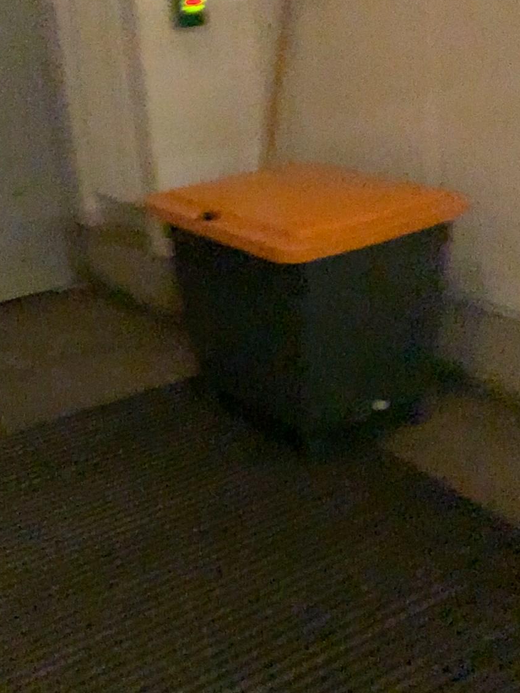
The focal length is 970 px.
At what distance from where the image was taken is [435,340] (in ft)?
9.30

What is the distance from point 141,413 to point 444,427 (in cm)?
95

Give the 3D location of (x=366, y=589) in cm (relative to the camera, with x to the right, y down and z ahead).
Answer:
(24, 55, 220)

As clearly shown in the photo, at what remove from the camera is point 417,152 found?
124 inches

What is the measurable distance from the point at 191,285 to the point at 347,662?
59.0 inches

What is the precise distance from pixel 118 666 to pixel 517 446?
1317mm

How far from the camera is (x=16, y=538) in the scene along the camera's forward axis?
2466 millimetres

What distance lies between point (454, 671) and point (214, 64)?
240 cm

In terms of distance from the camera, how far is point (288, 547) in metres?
2.37

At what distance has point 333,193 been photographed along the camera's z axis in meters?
2.70

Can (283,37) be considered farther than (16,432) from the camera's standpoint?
Yes

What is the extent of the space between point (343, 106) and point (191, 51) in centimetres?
60

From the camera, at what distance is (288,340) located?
2.64 m

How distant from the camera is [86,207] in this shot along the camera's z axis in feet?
13.8

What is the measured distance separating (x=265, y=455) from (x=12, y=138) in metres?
1.98

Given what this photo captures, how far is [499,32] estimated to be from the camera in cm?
271

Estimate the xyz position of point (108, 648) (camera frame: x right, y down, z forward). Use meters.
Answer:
(-0.32, 0.65, 2.06)

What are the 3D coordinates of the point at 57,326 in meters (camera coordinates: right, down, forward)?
(-0.81, -0.08, 3.86)

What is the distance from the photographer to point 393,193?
8.70ft
